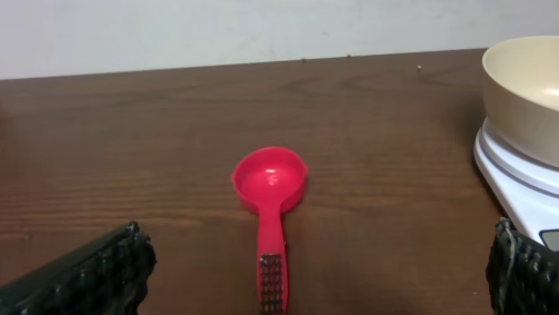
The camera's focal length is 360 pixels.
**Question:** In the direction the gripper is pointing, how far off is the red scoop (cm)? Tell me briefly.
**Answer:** Still 22 centimeters.

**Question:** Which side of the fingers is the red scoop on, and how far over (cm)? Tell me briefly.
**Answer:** Roughly 5 centimeters to the left.

